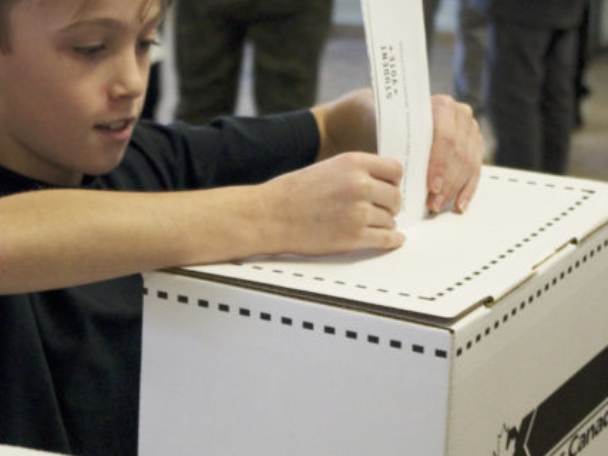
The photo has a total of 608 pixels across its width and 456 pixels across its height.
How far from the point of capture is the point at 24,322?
994 mm

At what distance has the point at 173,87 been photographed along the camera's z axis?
16.1 ft

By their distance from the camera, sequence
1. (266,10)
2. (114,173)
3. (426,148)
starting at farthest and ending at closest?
(266,10) > (114,173) > (426,148)

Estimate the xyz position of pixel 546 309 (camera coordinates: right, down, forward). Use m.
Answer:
(0.17, 0.06, 0.92)

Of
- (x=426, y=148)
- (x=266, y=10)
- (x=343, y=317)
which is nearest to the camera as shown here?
(x=343, y=317)

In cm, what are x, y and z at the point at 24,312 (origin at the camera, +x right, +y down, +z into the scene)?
(-21, 6, 99)

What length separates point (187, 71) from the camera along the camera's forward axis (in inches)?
108

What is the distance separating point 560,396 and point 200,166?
1.51 ft

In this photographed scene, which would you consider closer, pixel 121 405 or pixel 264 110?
pixel 121 405

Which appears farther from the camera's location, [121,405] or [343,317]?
[121,405]

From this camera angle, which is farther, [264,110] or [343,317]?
[264,110]

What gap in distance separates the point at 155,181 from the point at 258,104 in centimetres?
157

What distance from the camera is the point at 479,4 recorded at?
115 inches

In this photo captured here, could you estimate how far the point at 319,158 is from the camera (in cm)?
135

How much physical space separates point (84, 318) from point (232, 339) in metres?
0.22

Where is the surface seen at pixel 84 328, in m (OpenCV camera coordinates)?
(-0.17, 0.08, 1.05)

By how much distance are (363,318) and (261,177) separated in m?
0.53

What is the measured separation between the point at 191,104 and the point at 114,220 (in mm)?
1881

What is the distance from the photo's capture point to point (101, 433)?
1.07m

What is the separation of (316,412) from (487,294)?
0.44 ft

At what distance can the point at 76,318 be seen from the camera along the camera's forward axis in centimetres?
105

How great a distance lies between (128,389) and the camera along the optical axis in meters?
1.09

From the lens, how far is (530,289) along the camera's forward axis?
887 millimetres
